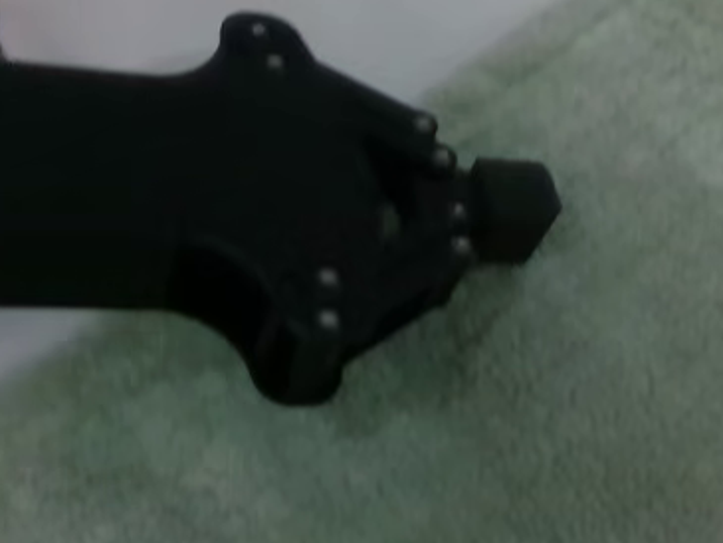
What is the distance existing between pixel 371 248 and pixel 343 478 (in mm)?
55

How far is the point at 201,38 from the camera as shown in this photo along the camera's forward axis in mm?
333

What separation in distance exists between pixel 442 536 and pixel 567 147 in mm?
106

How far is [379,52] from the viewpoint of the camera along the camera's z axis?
1.060 feet

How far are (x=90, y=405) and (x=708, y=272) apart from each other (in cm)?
14.6

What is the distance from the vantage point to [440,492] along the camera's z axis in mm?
255

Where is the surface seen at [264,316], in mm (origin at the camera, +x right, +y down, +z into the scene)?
(-18, 8, 227)

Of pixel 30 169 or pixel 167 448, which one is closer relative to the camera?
pixel 30 169

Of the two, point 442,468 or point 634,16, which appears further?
point 634,16

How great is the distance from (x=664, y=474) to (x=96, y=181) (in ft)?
0.429

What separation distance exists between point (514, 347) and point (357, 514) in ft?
0.172

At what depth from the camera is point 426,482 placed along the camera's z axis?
257 mm

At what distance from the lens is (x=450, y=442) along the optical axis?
0.856ft

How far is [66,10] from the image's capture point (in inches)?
13.49

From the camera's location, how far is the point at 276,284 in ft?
0.737

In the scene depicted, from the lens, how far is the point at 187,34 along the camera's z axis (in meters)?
0.334

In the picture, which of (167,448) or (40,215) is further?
(167,448)

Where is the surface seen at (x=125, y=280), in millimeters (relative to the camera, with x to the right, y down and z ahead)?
(-45, 2, 229)

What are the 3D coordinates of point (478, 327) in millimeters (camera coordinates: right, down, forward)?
(27, 13, 275)

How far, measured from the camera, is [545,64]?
31.5 centimetres

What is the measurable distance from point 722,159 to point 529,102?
5.0cm
